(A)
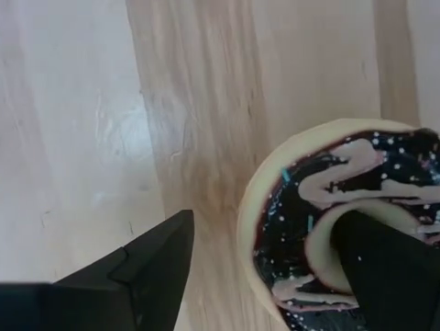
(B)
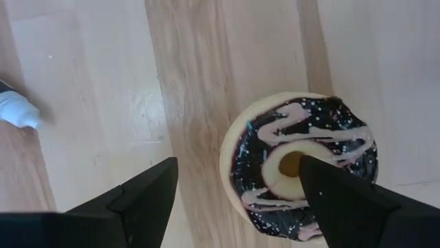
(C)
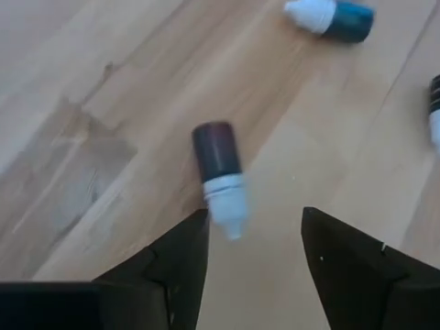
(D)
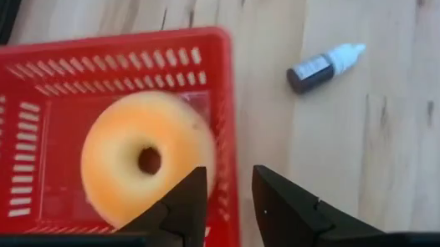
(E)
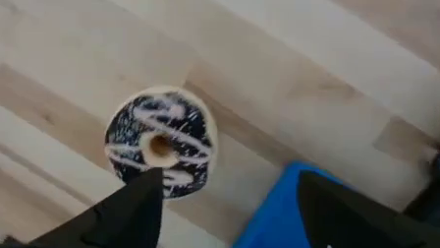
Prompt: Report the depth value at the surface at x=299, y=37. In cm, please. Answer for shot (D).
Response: 19 centimeters

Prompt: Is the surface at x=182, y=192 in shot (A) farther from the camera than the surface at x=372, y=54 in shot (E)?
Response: no

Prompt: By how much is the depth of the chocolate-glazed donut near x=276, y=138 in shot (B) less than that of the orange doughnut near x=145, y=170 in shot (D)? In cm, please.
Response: 5 centimeters

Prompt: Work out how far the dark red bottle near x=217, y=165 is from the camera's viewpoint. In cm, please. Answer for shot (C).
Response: 13 centimeters

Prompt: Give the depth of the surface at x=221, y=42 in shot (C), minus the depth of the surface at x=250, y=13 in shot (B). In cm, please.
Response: 2 centimeters

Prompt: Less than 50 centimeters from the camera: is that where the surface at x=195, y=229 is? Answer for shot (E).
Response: yes

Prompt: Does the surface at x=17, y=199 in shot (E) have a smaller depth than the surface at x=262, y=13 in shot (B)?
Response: no

